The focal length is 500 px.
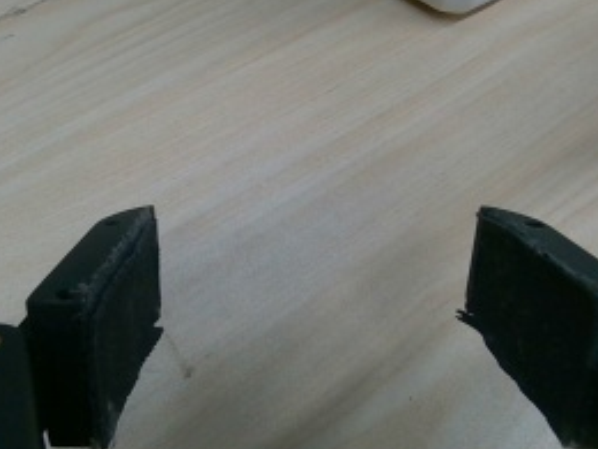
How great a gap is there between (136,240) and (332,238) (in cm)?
7.3

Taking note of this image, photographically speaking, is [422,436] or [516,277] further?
[422,436]

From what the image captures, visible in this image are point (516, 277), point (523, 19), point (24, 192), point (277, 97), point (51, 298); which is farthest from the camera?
point (523, 19)

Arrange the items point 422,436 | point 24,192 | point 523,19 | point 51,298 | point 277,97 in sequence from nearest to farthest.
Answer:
point 51,298 < point 422,436 < point 24,192 < point 277,97 < point 523,19

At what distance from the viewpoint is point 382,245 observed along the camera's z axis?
146 millimetres

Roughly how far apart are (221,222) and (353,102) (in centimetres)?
6.4

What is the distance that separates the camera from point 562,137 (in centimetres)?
17.0

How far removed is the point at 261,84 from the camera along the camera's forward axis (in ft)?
0.569

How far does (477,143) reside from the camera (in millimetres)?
167

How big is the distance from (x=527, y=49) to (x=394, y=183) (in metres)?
0.084

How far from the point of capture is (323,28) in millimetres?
189

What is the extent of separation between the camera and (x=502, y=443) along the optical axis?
0.123 m

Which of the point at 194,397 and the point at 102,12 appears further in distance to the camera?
the point at 102,12

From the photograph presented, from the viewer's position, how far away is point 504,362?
0.303ft

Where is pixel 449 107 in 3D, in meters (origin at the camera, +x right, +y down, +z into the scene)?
(0.052, -0.041, 0.173)

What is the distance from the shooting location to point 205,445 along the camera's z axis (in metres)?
0.118

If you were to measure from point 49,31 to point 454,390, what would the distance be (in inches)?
7.18

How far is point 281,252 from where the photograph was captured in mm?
143

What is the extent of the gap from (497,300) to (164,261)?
8.7 cm

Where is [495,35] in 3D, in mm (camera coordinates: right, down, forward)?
(75, -72, 192)

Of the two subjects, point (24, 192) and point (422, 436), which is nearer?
point (422, 436)

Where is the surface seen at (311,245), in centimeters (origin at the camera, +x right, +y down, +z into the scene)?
(0.3, 0.6, 14.5)

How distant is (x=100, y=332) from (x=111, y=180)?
0.305ft
